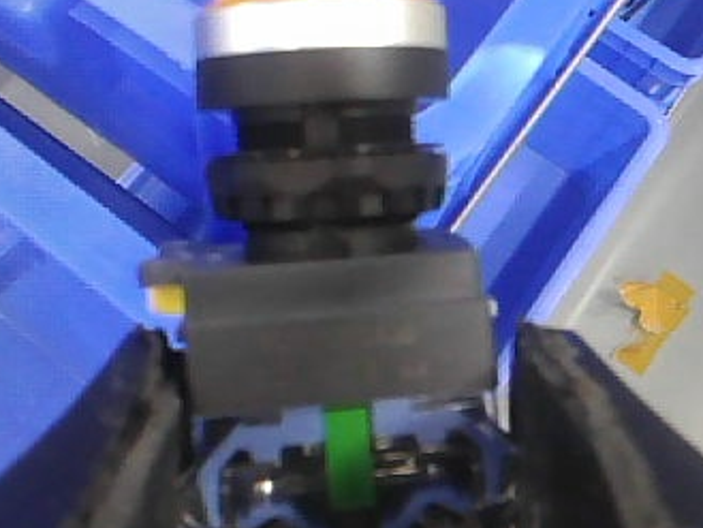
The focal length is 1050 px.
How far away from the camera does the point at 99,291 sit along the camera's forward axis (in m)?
0.228

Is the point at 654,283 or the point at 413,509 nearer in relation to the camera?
the point at 413,509

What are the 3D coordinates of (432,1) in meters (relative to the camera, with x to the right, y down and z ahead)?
(0.009, -0.029, 0.113)

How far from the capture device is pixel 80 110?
1.188 feet

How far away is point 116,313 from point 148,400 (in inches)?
5.69

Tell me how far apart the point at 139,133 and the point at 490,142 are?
0.145 meters

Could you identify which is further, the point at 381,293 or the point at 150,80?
the point at 150,80

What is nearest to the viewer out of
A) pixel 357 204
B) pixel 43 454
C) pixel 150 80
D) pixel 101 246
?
pixel 43 454

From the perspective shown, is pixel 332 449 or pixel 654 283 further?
pixel 654 283

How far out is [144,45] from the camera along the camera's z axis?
0.833 ft

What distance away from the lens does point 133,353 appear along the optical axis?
10.6 cm

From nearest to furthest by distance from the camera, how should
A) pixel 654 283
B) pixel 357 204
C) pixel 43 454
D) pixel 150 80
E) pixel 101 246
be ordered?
pixel 43 454 → pixel 357 204 → pixel 101 246 → pixel 150 80 → pixel 654 283

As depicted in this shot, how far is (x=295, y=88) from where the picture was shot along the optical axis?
4.18 inches

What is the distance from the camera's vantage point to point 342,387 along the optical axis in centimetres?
10.9

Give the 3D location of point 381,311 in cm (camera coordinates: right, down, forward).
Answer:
(0.3, 0.5, 10.9)

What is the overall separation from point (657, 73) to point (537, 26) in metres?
0.740

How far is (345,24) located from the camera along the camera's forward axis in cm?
10.5

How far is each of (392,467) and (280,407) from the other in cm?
1.4

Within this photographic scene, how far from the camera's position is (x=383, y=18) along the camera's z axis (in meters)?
0.107

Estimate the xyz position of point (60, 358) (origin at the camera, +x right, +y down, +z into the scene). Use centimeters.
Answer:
(-10.2, 3.3, 37.3)

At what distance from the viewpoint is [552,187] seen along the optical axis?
1170 millimetres

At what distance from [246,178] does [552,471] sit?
42 millimetres

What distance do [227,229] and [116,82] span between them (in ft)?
0.499
